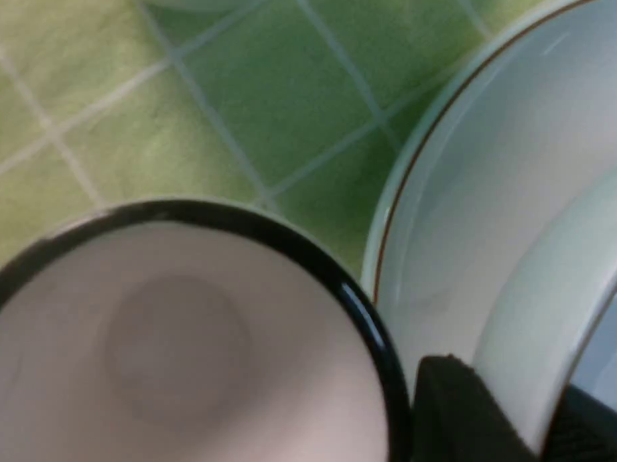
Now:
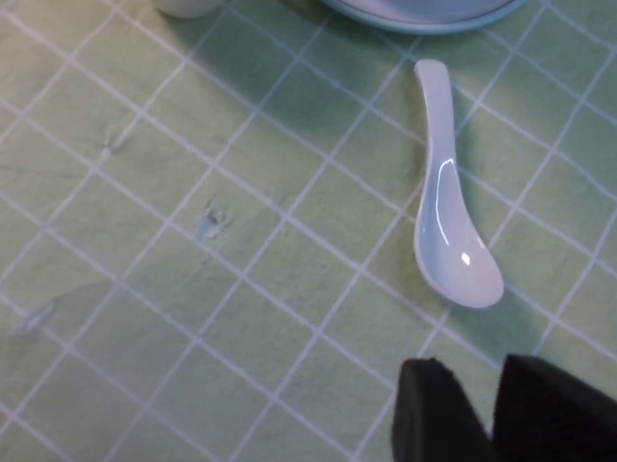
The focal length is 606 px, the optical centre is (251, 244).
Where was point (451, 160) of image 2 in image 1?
out of view
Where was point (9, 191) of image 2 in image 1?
out of view
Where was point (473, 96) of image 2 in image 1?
out of view
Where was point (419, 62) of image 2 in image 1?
out of view
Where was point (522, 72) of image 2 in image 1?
out of view
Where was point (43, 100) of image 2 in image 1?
out of view
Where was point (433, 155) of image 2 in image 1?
out of view
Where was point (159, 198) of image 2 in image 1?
out of view
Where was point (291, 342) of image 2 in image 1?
out of view
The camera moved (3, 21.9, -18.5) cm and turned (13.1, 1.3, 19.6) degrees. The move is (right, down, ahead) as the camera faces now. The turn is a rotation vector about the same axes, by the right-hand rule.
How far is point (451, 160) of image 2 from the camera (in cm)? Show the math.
In image 1: out of view, so can't triangulate
Depth ≈ 32.5 cm
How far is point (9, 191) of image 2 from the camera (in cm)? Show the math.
In image 1: out of view, so can't triangulate
Depth ≈ 31.4 cm
